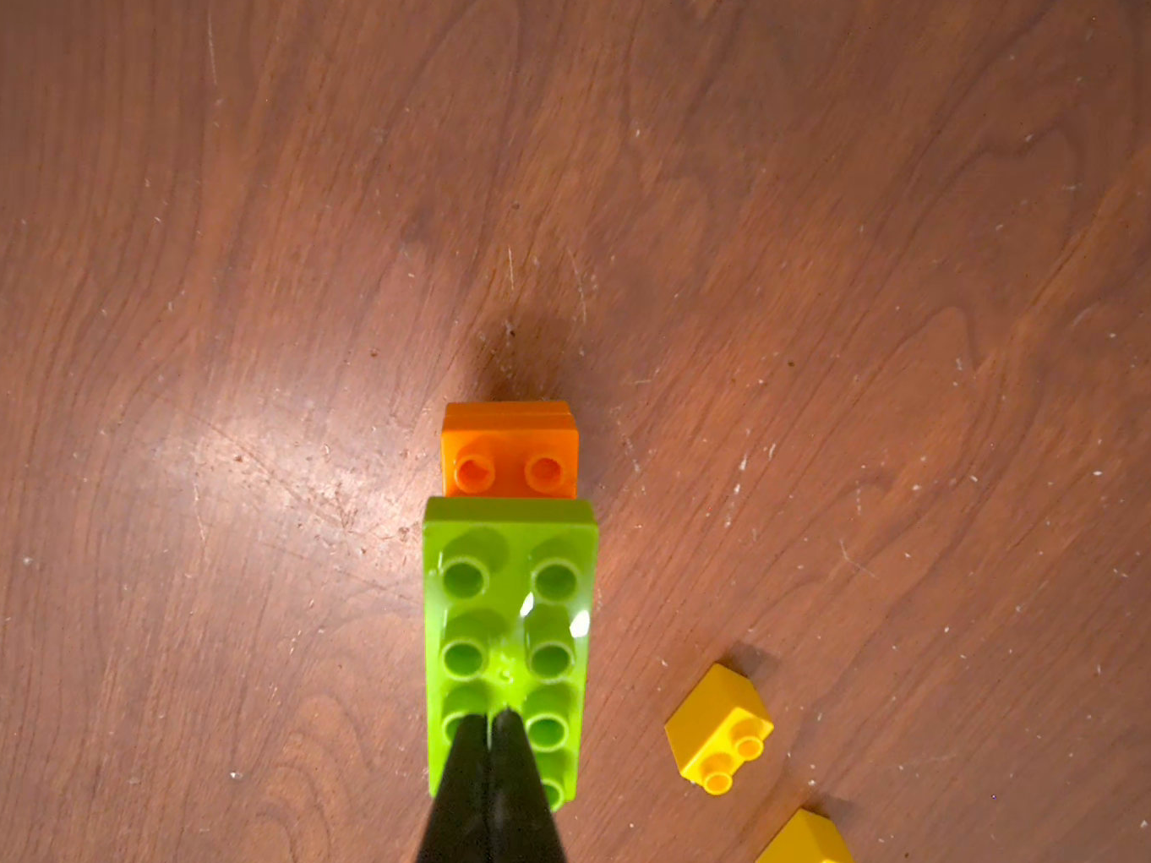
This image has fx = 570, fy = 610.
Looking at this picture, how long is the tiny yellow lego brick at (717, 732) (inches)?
Best guess, 1.4 in.

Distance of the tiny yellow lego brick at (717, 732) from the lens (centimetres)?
Estimated at 18.6 cm.

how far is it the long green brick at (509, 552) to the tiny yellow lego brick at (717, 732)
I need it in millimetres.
Roughly 125 mm in a straight line.

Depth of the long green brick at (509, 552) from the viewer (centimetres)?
11.1 cm, roughly.

